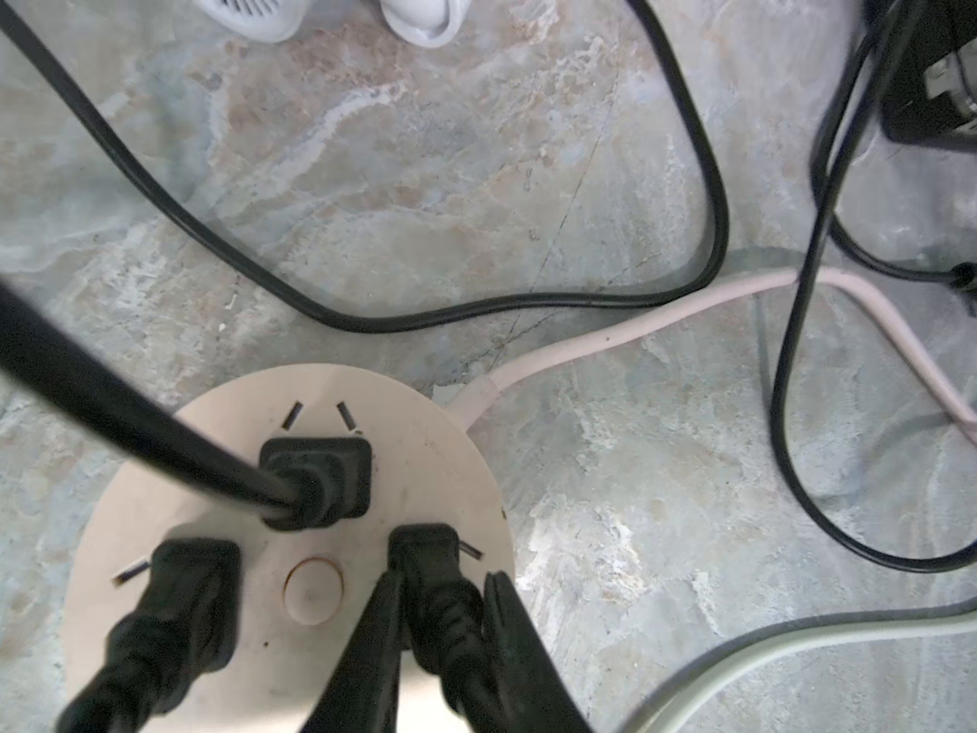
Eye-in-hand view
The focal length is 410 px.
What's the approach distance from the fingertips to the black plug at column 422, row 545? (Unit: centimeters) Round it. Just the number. 1
